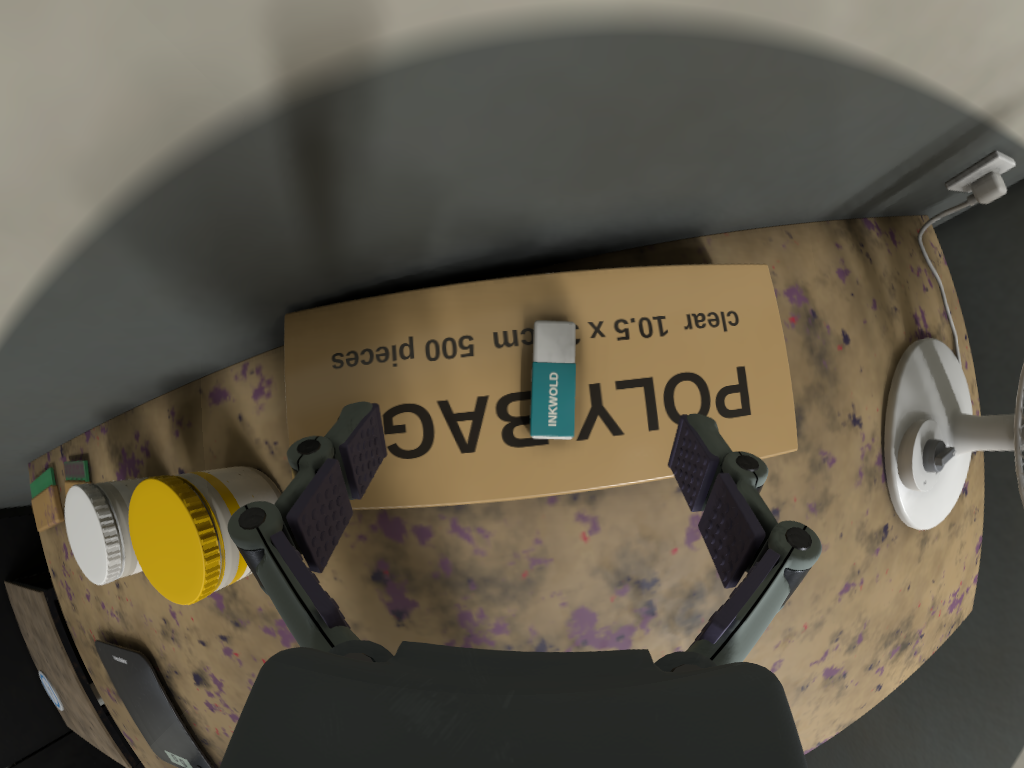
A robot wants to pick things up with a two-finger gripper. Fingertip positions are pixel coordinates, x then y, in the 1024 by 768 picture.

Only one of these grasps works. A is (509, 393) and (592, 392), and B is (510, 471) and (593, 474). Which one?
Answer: A

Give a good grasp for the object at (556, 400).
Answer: [[510, 378], [592, 381]]

